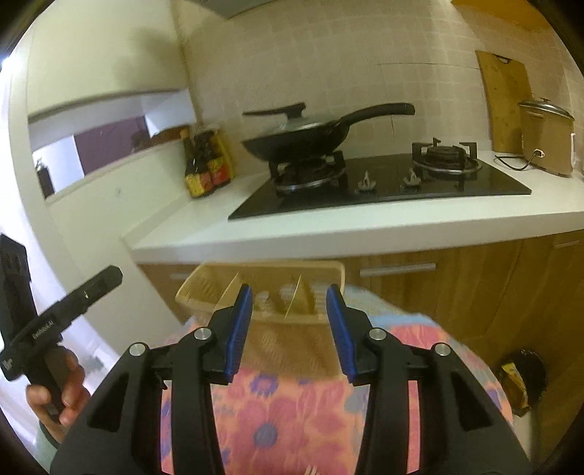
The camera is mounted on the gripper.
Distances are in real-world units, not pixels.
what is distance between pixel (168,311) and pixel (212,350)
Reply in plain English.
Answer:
Around 765 mm.
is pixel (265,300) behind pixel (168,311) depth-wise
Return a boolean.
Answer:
false
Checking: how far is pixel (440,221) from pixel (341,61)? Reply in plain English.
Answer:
My estimate is 731 mm.
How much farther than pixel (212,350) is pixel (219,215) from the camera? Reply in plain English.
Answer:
Pixel (219,215) sits 499 mm further back.
